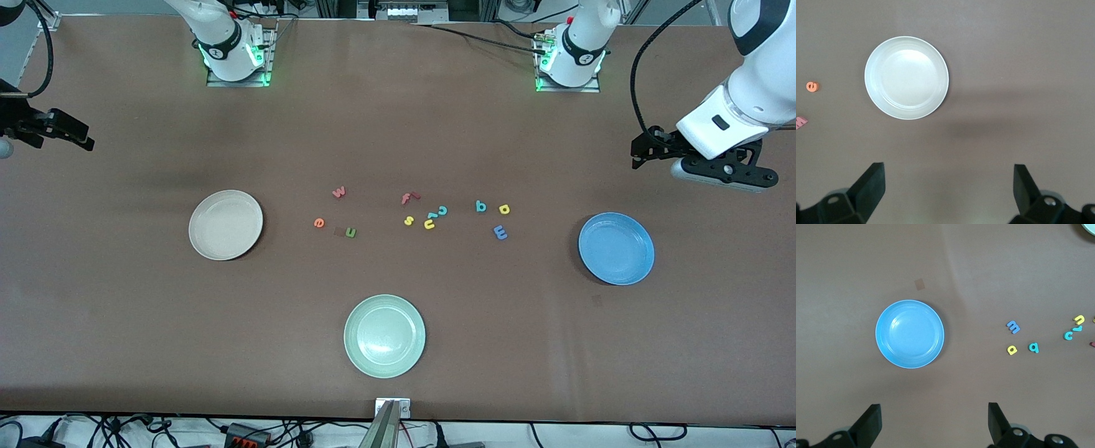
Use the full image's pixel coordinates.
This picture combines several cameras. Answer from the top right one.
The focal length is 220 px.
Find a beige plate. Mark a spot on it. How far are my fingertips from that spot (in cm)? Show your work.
Where the fingertips would meet: at (951, 168), depth ≈ 16.4 cm
Beige plate: at (906, 78), depth ≈ 53.4 cm
Ahead = object depth - fingertip depth = 53.4 - 16.4 = 37.0 cm
Right of the fingertips ≈ -13.4 cm
Down from the fingertips ≈ -8.6 cm
Straight-line distance = √(ahead² + right² + down²) = √(37.0² + (-13.4)² + (-8.6)²) = 40.3 cm
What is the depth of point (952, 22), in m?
0.52
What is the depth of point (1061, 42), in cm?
52.0
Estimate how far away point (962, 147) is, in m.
0.57
